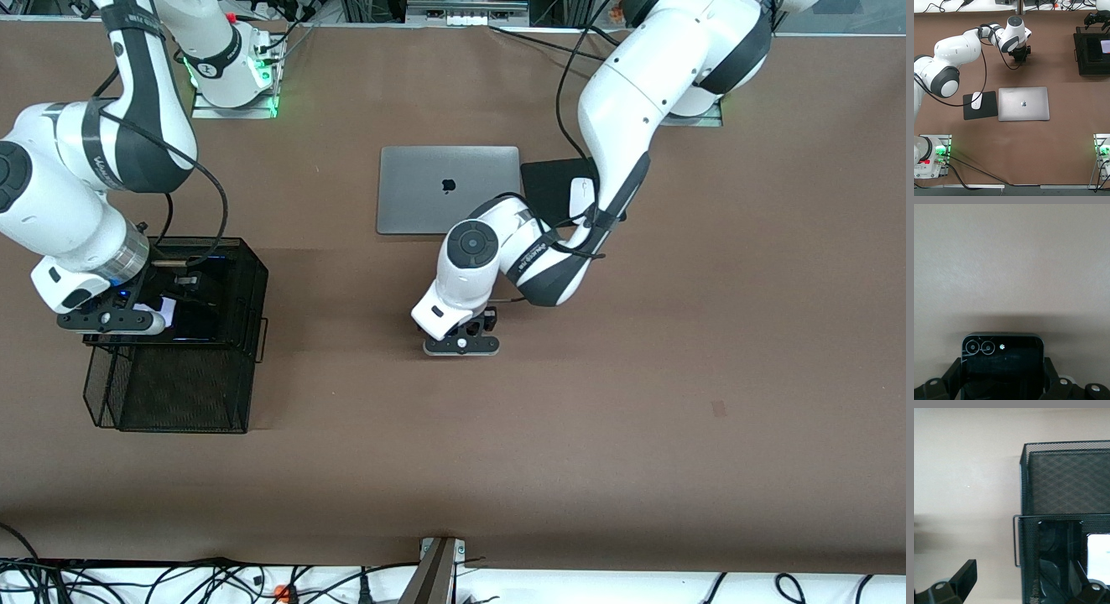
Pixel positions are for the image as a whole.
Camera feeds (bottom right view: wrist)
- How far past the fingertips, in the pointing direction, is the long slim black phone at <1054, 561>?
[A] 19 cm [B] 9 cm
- B
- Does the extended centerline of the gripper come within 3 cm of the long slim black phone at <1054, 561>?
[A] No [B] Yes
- A
